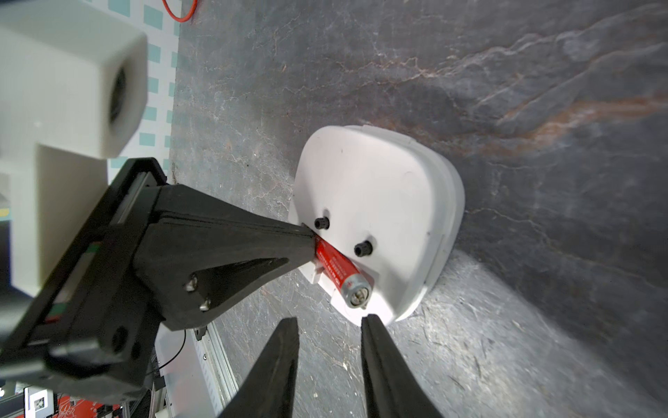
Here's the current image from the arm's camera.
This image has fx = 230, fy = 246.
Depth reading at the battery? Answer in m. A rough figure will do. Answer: Roughly 0.11 metres.
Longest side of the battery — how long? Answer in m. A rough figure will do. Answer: Maybe 0.04 metres.
